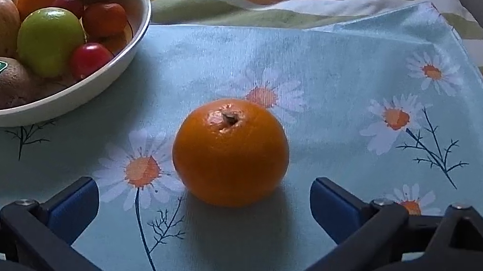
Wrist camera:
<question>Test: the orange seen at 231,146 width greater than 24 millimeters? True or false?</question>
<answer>true</answer>
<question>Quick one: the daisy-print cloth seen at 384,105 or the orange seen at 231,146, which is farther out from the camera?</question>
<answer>That's the daisy-print cloth.</answer>
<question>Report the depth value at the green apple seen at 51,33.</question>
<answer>Maybe 250 millimeters.</answer>
